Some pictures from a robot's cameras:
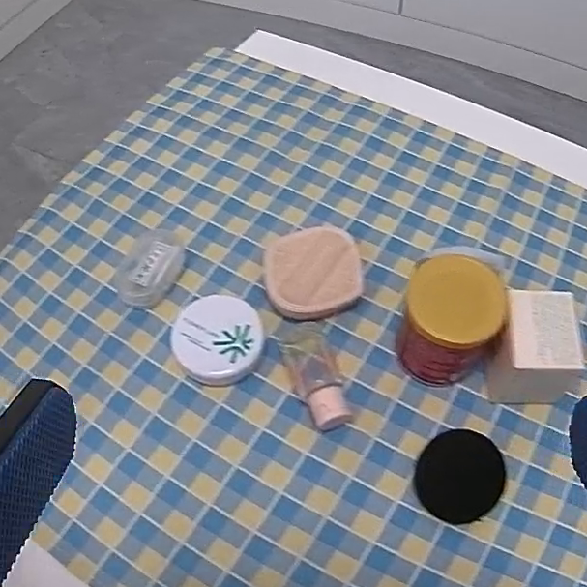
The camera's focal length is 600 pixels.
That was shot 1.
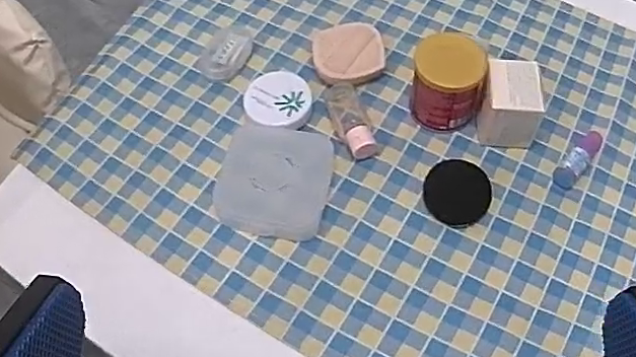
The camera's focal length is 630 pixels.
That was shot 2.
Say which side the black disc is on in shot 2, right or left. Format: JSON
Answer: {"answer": "right"}
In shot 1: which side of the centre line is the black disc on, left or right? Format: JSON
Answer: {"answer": "right"}
